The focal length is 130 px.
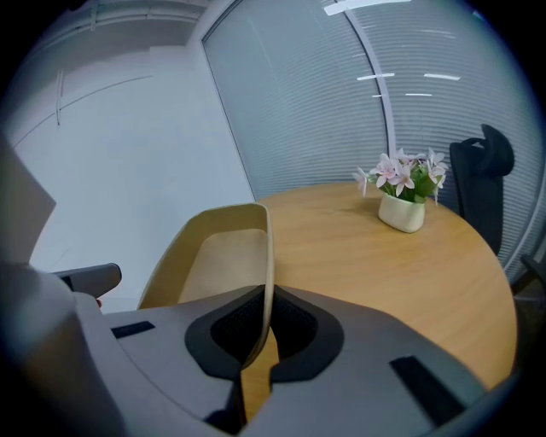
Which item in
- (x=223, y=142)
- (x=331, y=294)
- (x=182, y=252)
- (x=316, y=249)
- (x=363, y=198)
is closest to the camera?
(x=182, y=252)

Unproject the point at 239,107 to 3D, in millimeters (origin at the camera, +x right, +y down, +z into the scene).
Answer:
(-242, -814, 737)

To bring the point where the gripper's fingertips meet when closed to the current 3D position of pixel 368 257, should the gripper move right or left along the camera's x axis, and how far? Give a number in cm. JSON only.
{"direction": "right", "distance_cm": 19.6}

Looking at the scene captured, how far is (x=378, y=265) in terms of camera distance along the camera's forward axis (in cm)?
19.1

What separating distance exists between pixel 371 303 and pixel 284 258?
190 mm

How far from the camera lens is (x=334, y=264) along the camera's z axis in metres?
0.230

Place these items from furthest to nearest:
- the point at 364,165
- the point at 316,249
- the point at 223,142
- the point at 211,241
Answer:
the point at 223,142 → the point at 364,165 → the point at 316,249 → the point at 211,241

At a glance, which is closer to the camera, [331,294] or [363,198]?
[331,294]

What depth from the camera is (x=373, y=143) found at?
0.467 meters

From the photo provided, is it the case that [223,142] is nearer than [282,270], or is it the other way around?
[282,270]

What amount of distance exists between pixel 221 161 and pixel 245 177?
0.257 meters

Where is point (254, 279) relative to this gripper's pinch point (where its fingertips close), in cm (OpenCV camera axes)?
(-1.3, 1.3, 2.8)

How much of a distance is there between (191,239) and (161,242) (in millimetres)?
998

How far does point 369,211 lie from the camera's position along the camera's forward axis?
1.105 ft

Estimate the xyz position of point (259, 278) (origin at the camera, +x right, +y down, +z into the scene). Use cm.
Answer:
(-1.5, 6.5, 13.4)

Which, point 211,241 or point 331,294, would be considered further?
point 331,294

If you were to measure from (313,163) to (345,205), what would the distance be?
40.8 cm

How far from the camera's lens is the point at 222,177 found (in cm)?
105.8

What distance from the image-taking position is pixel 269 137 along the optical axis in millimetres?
767

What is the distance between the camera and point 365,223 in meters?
0.300

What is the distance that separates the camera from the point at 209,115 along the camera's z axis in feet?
2.847

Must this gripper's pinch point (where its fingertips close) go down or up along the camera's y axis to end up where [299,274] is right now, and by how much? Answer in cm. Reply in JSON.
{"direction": "down", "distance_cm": 5.2}

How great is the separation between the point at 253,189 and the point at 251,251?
1.028 meters

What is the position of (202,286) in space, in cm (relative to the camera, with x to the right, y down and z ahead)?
(-8.2, 7.8, 13.0)

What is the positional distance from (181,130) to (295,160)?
93.5 centimetres

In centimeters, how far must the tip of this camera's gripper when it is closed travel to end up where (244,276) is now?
4.1

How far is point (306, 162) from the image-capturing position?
2.380ft
